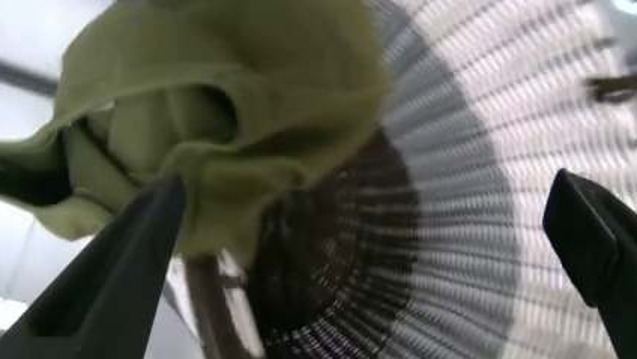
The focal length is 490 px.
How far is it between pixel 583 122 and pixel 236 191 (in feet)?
0.99

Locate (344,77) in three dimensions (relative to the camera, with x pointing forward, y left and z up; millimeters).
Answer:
(167, -9, 35)

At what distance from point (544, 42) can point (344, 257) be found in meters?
0.41

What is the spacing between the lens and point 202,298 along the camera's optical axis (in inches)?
6.87

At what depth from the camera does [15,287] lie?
552 millimetres

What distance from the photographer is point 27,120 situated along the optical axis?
0.56 meters

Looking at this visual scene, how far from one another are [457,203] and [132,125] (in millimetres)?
409

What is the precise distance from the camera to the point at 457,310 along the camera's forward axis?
50.8 centimetres

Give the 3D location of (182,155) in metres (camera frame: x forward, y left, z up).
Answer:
(0.165, 0.046, 0.008)

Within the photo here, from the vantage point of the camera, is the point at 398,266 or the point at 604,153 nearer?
the point at 604,153

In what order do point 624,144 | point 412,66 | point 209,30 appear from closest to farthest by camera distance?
1. point 209,30
2. point 624,144
3. point 412,66

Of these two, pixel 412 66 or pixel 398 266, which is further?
pixel 398 266

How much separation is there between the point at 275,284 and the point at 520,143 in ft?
1.33

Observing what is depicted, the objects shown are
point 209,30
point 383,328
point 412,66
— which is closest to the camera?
point 209,30

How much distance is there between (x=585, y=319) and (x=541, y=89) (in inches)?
7.64

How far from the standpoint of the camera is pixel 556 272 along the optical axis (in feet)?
1.39

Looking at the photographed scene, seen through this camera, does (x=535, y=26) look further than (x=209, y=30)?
Yes

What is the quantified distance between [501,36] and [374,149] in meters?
0.25

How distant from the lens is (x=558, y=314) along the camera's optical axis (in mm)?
414

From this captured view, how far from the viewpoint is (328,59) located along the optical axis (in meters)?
0.17

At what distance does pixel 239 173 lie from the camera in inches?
6.27

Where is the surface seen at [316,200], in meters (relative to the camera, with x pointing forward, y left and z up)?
(0.682, 0.003, -0.029)

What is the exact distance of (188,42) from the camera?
0.17 m
